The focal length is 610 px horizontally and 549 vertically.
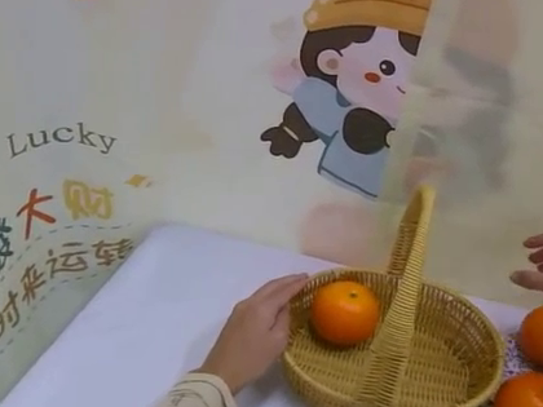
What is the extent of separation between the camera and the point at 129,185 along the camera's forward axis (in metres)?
0.784

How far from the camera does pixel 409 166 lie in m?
0.677

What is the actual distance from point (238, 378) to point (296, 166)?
0.978 ft

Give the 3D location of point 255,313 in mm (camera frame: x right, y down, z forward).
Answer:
(-14, 121, 611)

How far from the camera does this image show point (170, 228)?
85.6cm

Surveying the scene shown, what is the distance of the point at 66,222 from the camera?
0.815 m

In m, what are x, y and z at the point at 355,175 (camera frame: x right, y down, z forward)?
(0.100, -0.037, 0.720)

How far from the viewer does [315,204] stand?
2.534 feet

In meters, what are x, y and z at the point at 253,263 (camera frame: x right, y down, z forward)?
(-0.023, 0.089, 0.819)

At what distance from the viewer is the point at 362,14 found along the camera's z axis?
602mm

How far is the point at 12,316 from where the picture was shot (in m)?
0.775

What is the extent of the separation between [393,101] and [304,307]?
280 mm

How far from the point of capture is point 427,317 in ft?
2.326

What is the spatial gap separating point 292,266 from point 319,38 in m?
0.337

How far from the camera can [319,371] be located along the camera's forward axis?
68.7 cm
